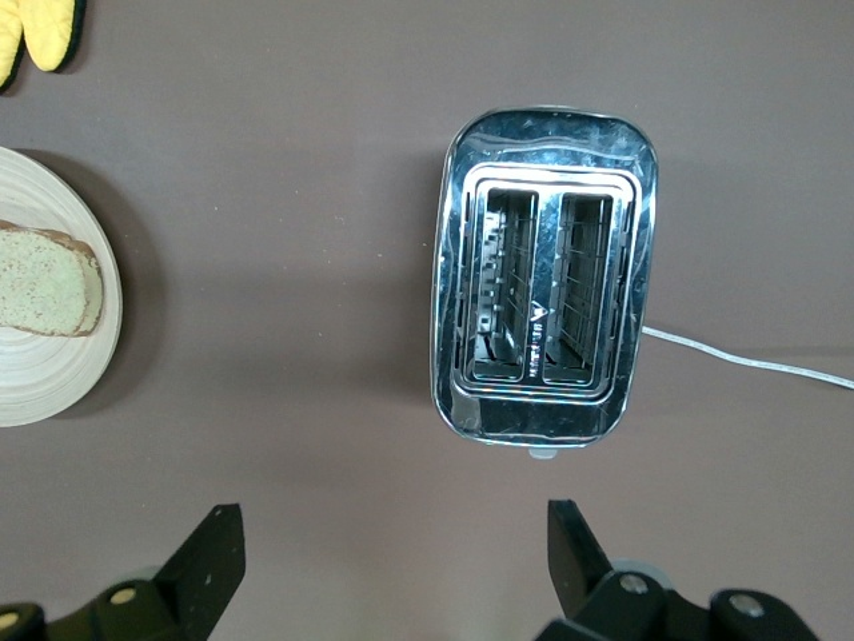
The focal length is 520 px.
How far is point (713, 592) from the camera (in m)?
0.62
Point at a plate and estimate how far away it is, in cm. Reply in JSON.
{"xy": [48, 373], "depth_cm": 56.2}
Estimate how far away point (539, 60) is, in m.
0.51
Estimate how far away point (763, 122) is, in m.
0.51
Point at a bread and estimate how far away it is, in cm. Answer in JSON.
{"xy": [51, 287], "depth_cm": 52.6}
